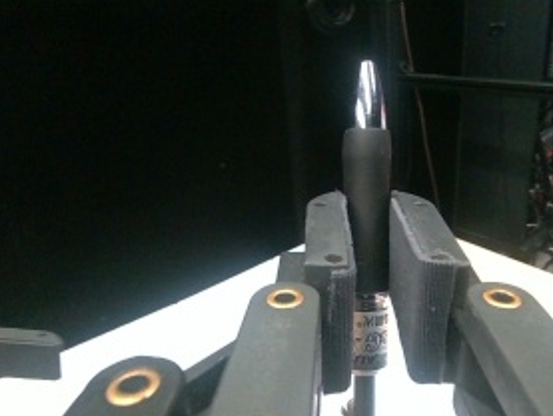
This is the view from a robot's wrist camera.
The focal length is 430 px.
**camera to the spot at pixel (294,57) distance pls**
About 115.3 cm.

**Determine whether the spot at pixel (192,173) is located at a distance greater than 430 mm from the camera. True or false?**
True.

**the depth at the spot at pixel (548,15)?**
About 118.7 cm.

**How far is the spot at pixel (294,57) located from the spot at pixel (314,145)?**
About 24.5 cm.

